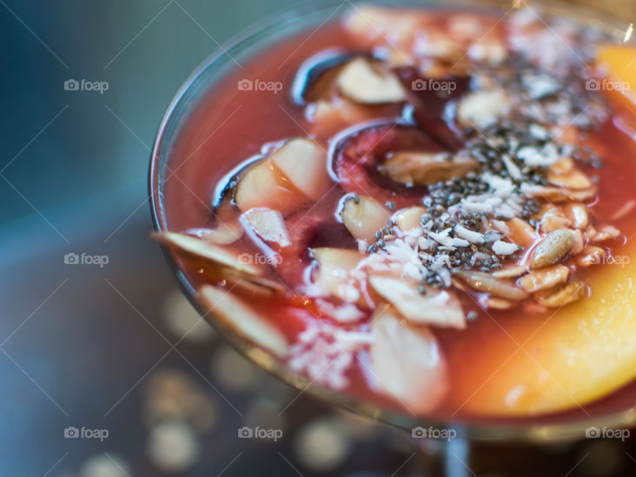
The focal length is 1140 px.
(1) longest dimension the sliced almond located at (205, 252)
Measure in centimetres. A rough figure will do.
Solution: The longest side of the sliced almond located at (205, 252) is approximately 2 cm.
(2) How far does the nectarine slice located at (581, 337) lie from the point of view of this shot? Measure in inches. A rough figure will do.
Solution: The distance from the camera to the nectarine slice located at (581, 337) is 7 in.
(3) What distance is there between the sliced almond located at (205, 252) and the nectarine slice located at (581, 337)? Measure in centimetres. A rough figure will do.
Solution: The distance from the sliced almond located at (205, 252) to the nectarine slice located at (581, 337) is 6 cm.
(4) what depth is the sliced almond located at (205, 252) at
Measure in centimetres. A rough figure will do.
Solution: Along the camera's viewing axis, the sliced almond located at (205, 252) is 19 cm out.
